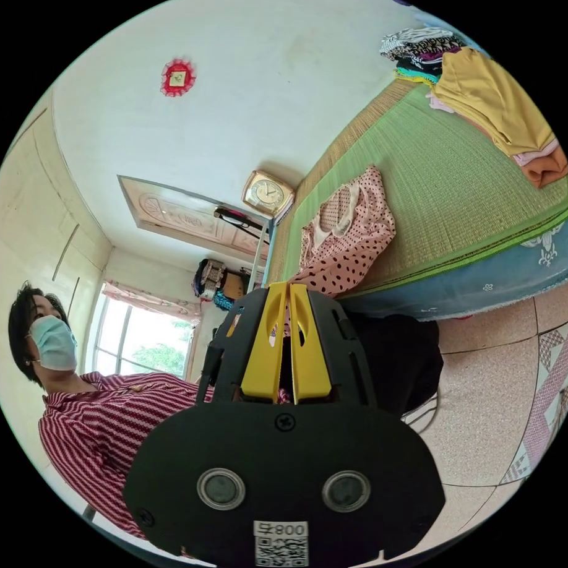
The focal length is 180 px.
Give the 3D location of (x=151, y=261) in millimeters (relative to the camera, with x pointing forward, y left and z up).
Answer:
(3007, 2718, 478)

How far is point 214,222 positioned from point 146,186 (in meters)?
0.893

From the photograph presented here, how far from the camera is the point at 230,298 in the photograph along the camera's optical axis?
2807 millimetres

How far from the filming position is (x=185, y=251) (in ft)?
8.614

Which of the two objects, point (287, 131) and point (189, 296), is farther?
point (189, 296)

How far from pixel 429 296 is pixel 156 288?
12.664 ft

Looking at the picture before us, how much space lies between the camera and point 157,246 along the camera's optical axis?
2581 millimetres

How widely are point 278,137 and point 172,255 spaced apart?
279.7 centimetres

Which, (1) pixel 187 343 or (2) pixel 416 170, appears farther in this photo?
(1) pixel 187 343

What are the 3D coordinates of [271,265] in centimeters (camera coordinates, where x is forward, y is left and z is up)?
(131.9, 9.7, 14.4)

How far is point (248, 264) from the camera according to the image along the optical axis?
2708 millimetres

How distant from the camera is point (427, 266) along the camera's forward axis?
261 mm

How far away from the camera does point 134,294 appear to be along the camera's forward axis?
2.683 metres

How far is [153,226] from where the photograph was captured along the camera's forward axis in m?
2.138

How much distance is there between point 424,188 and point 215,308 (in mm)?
3493

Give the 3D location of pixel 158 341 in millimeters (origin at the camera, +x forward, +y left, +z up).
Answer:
(2938, 2585, -1147)

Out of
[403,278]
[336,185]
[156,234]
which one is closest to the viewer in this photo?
[403,278]

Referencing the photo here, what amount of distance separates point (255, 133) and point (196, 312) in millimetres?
3009

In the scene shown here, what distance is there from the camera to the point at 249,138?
0.934 metres

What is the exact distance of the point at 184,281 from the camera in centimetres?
317.4

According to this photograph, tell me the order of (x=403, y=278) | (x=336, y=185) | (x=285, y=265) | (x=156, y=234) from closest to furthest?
(x=403, y=278)
(x=336, y=185)
(x=285, y=265)
(x=156, y=234)

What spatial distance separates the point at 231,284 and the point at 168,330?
1.745 meters
